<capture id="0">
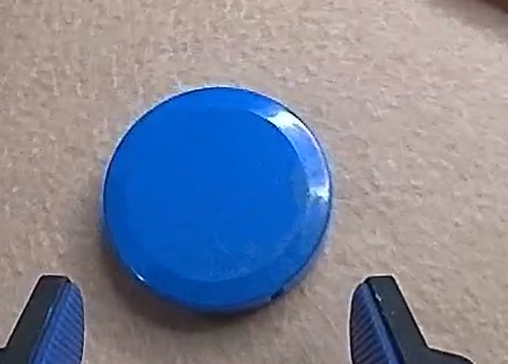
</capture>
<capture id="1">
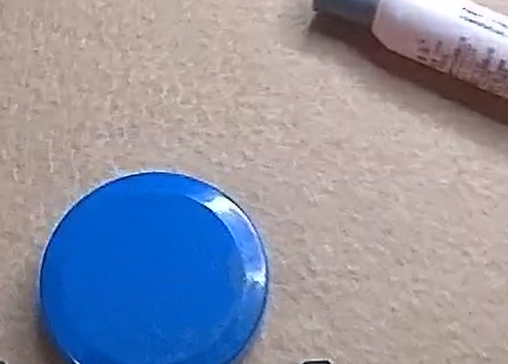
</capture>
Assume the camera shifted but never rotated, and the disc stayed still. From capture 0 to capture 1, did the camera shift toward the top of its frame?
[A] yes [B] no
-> A
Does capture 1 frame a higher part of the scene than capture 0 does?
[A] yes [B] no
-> A
